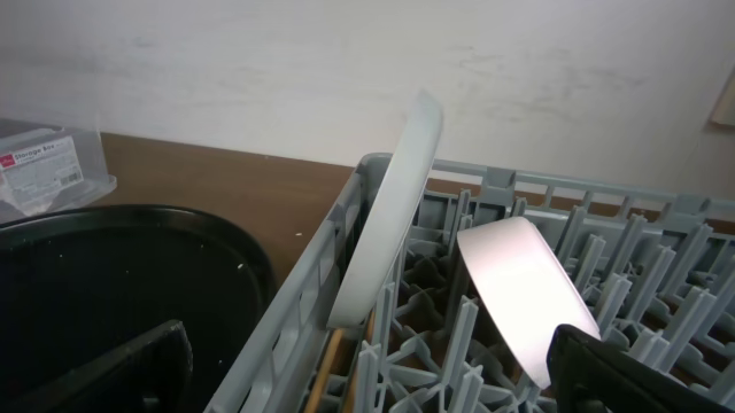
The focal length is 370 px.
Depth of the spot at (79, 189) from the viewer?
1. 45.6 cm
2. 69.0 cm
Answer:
1.
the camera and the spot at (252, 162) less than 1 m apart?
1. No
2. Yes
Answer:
2.
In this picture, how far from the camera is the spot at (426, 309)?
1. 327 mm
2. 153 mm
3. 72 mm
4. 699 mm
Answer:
1.
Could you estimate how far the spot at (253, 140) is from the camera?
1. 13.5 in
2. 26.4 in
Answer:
2.
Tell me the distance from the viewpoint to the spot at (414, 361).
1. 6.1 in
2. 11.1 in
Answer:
2.
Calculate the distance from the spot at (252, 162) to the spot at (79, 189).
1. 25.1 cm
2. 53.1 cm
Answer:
1.
